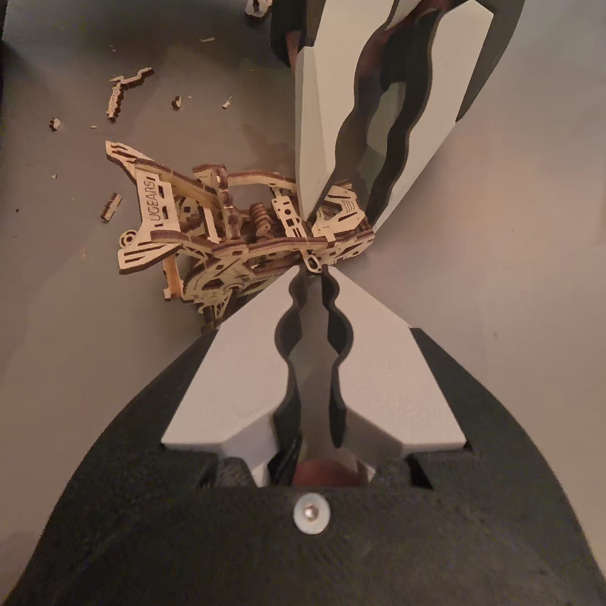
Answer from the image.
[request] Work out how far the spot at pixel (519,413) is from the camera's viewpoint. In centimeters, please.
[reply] I'd estimate 13.3 cm.
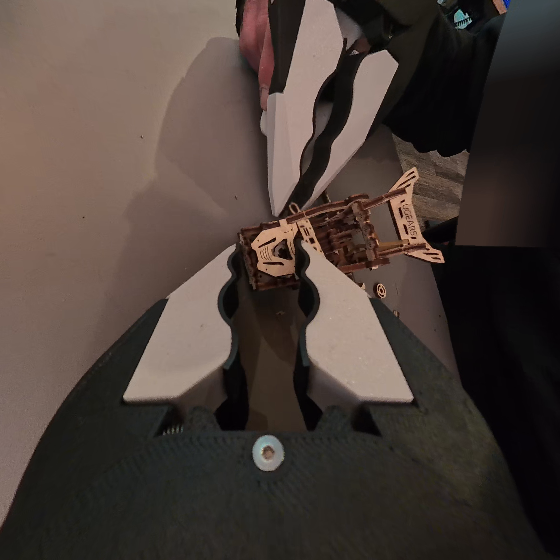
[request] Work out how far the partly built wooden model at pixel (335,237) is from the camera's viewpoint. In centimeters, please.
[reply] I'd estimate 15.4 cm.
